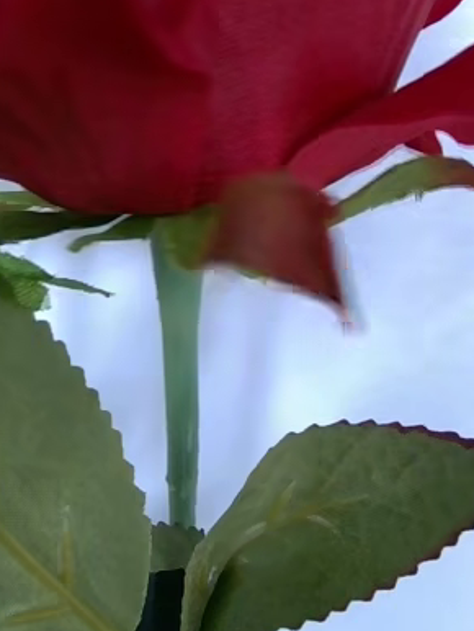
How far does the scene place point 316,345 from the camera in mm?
134

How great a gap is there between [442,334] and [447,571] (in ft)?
0.181

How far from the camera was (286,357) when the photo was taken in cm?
13.3

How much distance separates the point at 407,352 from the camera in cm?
13.7

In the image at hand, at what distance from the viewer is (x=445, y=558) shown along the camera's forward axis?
0.493 ft

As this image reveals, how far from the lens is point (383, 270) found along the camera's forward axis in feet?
0.432

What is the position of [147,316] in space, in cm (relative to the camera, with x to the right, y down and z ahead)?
(-1.8, 0.0, 12.7)

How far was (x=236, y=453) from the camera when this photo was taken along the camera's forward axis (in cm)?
13.7

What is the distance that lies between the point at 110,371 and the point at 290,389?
3.7cm

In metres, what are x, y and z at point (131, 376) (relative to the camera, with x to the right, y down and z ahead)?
(-0.021, 0.012, 0.130)

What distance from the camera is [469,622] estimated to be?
15.5 cm

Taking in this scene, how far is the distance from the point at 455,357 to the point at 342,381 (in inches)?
0.95

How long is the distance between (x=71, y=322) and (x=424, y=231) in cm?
7.3

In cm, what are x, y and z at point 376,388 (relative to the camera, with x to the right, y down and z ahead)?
(2.9, 1.5, 13.8)

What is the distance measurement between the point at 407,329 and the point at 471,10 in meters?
0.063

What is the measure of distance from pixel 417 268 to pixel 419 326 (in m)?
0.012

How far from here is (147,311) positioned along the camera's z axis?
5.01 inches

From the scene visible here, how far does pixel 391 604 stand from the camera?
151mm
